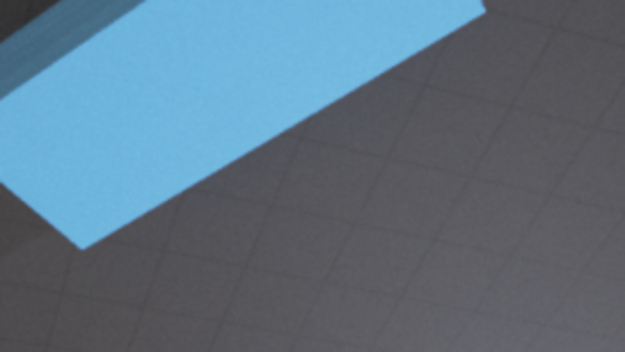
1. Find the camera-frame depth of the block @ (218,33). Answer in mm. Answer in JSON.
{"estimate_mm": 184}
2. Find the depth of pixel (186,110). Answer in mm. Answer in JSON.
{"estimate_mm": 194}
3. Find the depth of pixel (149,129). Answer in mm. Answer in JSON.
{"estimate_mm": 196}
